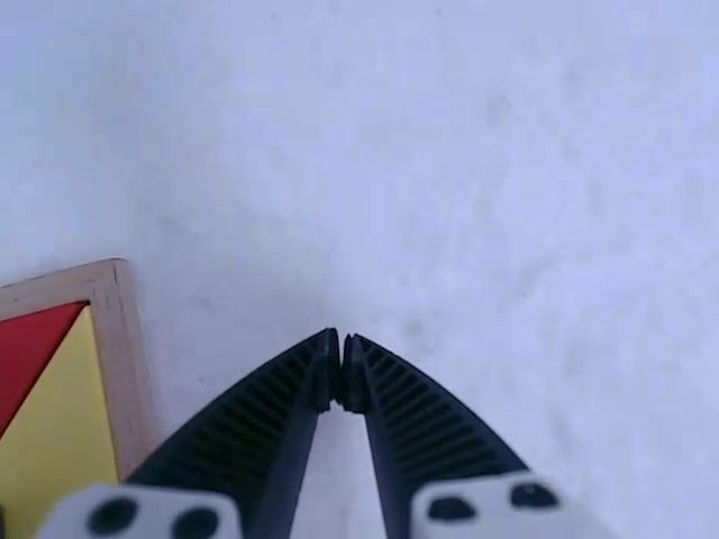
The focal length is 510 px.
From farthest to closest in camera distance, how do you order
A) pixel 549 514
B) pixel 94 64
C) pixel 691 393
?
1. pixel 94 64
2. pixel 691 393
3. pixel 549 514

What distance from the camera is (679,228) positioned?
13.9cm

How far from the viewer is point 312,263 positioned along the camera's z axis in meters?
0.15

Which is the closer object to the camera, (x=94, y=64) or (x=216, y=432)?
(x=216, y=432)

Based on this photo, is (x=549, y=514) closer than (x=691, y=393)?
Yes

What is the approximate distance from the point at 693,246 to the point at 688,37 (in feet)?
0.20

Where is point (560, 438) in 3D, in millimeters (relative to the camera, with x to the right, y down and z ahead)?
(51, 45, 137)

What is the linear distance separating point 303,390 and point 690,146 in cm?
12.4

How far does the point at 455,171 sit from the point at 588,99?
0.04 metres

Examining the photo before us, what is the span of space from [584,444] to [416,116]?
0.10 metres

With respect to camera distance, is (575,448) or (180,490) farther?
(575,448)

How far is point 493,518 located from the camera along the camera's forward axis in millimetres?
73

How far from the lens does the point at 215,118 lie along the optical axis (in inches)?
6.10

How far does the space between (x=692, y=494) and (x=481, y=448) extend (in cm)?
8.2

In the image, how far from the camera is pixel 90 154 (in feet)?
0.52

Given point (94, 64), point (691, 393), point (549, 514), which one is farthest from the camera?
point (94, 64)

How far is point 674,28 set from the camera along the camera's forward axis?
0.14 meters

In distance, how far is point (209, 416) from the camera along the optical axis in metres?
0.10

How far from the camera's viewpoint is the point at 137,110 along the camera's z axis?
15.8 cm

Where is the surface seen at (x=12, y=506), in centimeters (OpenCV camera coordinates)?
(-10.2, 6.7, 14.2)

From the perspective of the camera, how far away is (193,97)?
15.6 cm

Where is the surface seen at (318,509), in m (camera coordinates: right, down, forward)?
(-0.015, 0.066, 0.141)

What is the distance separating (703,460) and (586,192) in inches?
3.05
